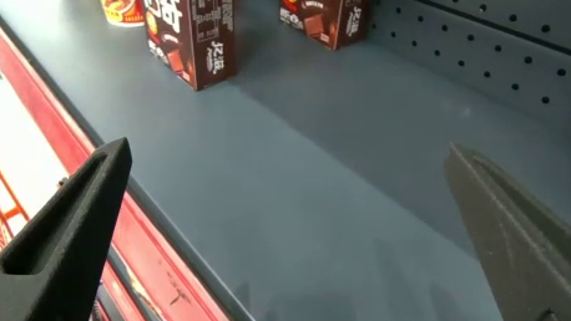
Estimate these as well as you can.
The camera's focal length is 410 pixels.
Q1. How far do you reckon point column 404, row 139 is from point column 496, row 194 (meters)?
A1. 0.236 m.

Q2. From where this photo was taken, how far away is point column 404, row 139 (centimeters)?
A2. 33.0 cm.

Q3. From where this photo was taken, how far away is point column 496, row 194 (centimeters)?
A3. 9.9 cm.

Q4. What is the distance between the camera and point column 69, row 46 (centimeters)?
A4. 41.7 cm.

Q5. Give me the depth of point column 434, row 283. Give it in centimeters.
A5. 24.4 cm.

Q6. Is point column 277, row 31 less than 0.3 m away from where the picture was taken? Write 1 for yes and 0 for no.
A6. 0

